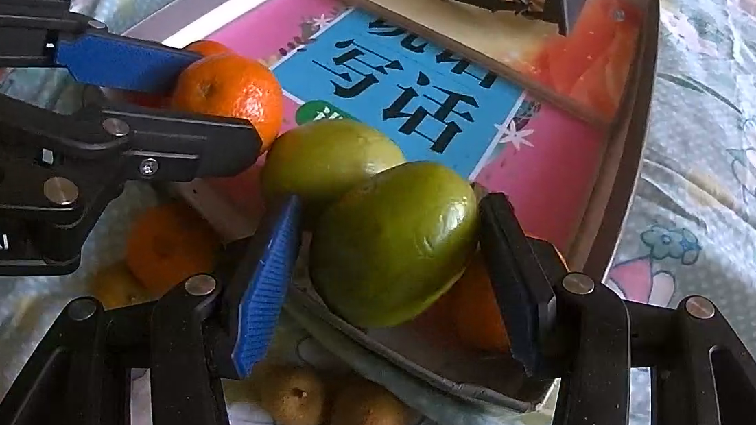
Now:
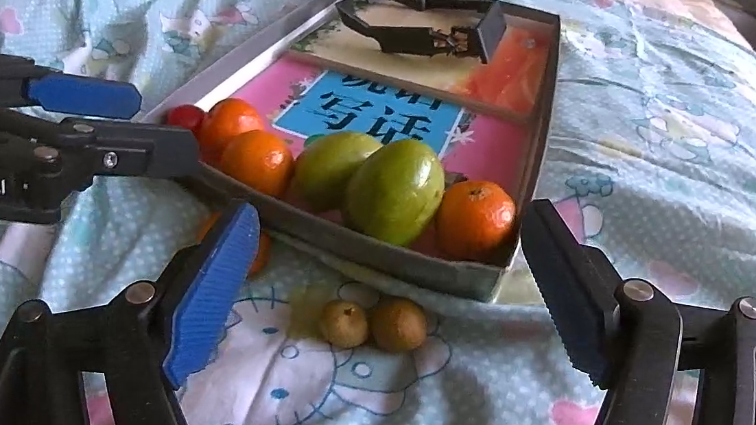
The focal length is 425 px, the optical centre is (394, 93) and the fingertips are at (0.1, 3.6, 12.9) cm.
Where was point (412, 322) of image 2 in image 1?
out of view
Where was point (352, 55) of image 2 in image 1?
out of view
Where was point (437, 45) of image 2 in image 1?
out of view
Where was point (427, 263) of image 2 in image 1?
[423, 374]
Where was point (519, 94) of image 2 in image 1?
[601, 85]
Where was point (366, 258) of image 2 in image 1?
[341, 329]
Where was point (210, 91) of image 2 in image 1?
[201, 17]
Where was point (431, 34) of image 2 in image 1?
out of view
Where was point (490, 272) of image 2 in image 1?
[513, 405]
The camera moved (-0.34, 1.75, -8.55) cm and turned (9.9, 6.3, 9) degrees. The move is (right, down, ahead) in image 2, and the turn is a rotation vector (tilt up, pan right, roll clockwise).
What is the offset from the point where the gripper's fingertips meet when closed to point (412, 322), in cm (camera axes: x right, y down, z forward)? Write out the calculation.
In image 1: out of view, so can't triangulate
Depth ≈ 16.7 cm
Right of the camera ≈ 0.8 cm
Down from the camera ≈ 10.0 cm
From the fingertips = (right, down, depth) − fingertips = (0.8, 10.0, 16.7) − (0.1, 3.6, 12.9) = (0.7, 6.4, 3.8) cm
Between the fingers? no
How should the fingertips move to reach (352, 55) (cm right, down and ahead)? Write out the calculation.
In image 1: out of view, so can't triangulate
Depth ≈ 34.6 cm
Right of the camera = (x − centre x) × depth / focal length = (352 − 394) × 34.6 / 425 = -3.4 cm
Down from the camera = (y − centre y) × depth / focal length = (55 − 93) × 34.6 / 425 = -3.1 cm
From the fingertips = (right, down, depth) − fingertips = (-3.4, -3.1, 34.6) − (0.1, 3.6, 12.9) = (-3.5, -6.7, 21.7) cm
Between the fingers? no
